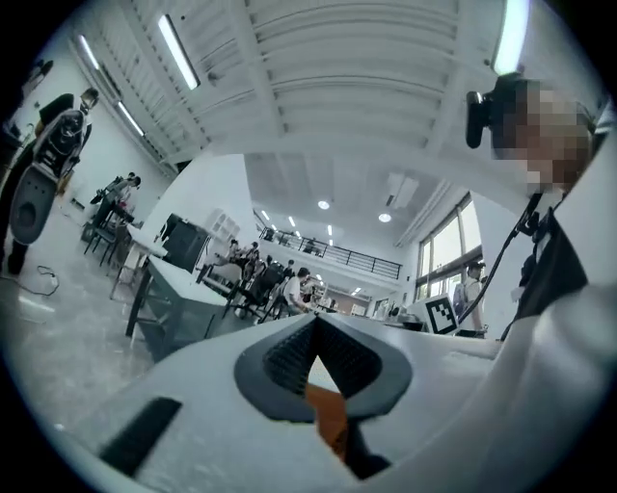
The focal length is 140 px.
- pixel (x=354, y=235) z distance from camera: 7.7 m.
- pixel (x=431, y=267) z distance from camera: 4.3 m.
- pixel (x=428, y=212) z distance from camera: 4.4 m.
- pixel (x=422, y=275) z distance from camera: 4.8 m.
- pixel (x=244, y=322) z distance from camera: 2.1 m.
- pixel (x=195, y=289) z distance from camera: 0.9 m.
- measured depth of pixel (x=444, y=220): 4.1 m.
